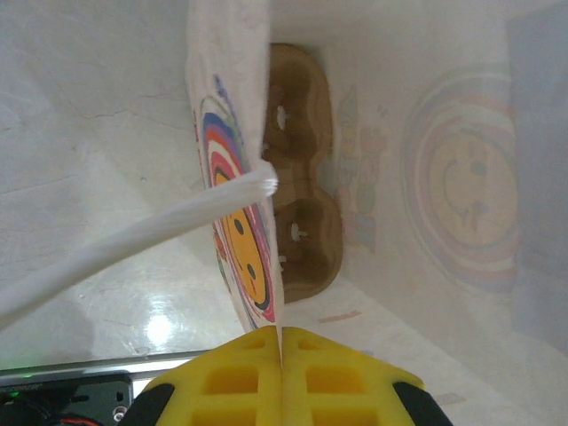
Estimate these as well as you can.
0.17 meters — is pixel [271, 341] closer than that to the camera? (Y/N)
Y
Roughly how far is pixel [39, 71] from pixel [80, 303] in the actual scene, in m?
Approximately 0.203 meters.
Need depth of pixel [39, 71] from the camera. Answer in m.
Roughly 0.278 meters from the viewpoint.
So how far away from us is pixel [85, 105] in this picture, in m?
About 0.290 meters.
How much is the distance from pixel [85, 105] to pixel [91, 195], in m?
About 0.077 meters apart.
How far does the camera sit from pixel [161, 277], in m?
0.332 meters.
